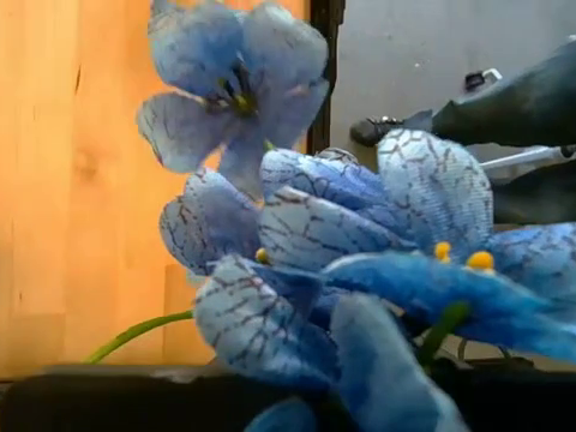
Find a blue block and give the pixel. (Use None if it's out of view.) None
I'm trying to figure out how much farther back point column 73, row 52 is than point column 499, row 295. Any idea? 287 millimeters
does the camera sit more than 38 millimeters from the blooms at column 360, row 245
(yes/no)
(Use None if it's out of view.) Yes
